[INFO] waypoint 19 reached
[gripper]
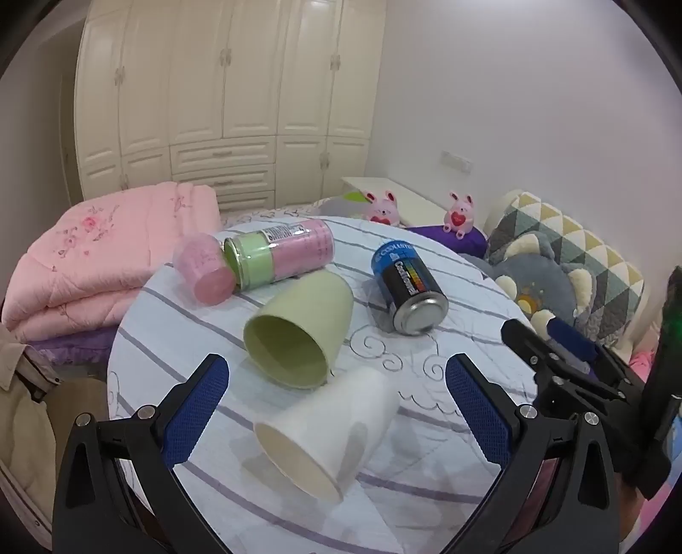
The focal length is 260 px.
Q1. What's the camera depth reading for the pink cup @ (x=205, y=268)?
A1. I'd say 264 mm.

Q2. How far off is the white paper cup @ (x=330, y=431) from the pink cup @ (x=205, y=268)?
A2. Estimated: 217 mm.

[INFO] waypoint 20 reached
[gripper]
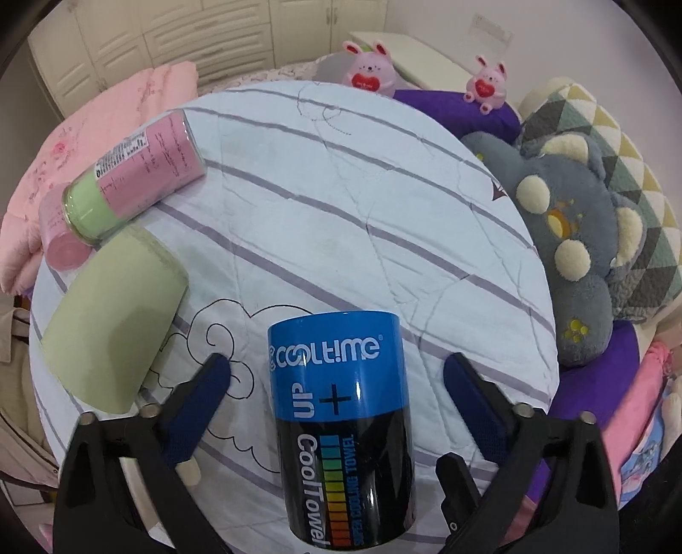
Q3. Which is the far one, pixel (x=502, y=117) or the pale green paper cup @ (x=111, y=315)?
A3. pixel (x=502, y=117)

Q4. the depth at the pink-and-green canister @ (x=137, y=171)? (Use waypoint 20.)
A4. Roughly 147 mm from the viewpoint.

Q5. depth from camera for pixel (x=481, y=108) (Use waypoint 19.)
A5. 998 mm from the camera.

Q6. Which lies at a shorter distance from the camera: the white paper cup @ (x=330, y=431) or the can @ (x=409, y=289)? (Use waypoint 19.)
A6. I'd say the white paper cup.

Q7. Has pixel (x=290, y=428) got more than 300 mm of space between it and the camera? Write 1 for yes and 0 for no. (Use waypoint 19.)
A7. 0

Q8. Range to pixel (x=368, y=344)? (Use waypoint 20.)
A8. The depth is 99 mm.

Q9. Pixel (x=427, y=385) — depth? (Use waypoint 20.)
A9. Somewhere near 146 mm.

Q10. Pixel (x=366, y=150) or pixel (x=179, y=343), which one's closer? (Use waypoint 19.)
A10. It looks like pixel (x=179, y=343) is nearer.

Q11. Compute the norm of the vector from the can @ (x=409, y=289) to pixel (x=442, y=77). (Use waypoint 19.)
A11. Roughly 1625 mm in a straight line.

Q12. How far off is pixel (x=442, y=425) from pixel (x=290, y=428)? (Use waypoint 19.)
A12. They're about 146 mm apart.

